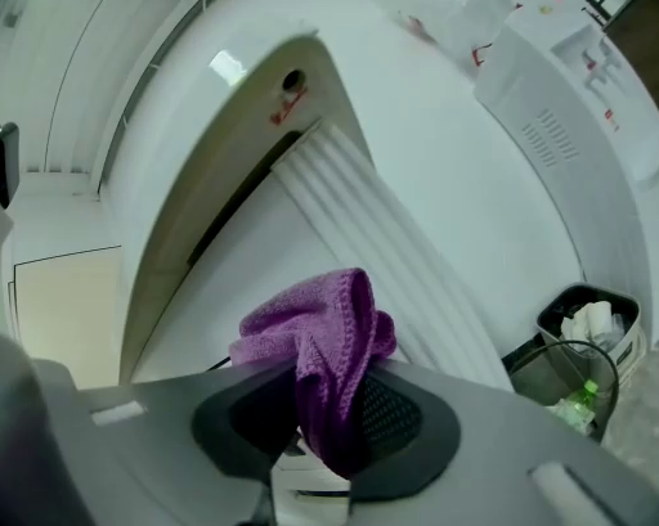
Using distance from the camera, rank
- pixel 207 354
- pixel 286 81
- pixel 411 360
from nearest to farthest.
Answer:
pixel 286 81 → pixel 411 360 → pixel 207 354

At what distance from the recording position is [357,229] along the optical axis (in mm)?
117

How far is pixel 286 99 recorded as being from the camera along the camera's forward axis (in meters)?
0.09

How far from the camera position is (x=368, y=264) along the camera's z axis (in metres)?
0.12

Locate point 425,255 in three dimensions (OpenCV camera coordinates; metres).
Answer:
(0.055, -0.004, 0.105)

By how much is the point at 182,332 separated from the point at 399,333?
24.1 cm

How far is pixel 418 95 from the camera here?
1.440ft

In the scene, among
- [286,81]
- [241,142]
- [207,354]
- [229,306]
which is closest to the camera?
[286,81]

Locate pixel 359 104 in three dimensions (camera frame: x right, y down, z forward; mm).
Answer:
(92, -496, 502)

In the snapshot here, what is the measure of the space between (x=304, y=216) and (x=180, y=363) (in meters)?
0.27

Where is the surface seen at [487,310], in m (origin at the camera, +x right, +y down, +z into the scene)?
(0.476, 0.148, 0.484)

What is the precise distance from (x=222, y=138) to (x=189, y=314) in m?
0.18

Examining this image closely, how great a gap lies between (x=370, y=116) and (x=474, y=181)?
36.4 centimetres

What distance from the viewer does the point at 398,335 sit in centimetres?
11.7

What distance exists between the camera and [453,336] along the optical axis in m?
0.11

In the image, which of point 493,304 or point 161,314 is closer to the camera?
point 161,314

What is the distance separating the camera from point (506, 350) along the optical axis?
47.9 centimetres

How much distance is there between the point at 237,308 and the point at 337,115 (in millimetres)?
172

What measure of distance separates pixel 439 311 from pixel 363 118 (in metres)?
0.62

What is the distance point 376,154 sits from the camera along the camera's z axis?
1.701 ft

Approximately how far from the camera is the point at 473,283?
49.0 centimetres

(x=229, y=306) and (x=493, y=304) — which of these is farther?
(x=493, y=304)
